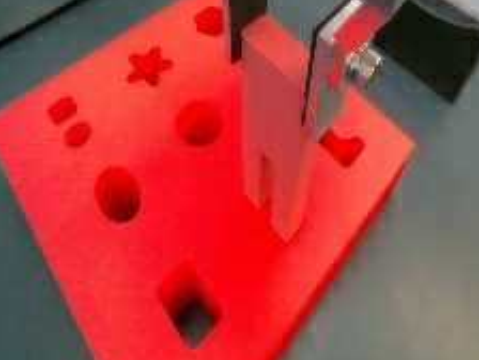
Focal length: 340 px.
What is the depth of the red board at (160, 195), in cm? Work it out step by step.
Physical size ≈ 23.4 cm
Endpoints: (27, 97), (310, 305)
Apparent size = √((310 − 27)² + (305 − 97)²) = 351 px
Distance from the camera = focal length × physical size / apparent size = 340 × 23.4 / 351 = 22.7 cm
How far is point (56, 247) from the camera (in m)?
0.198
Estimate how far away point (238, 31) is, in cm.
14.7
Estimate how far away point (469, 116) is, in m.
0.337
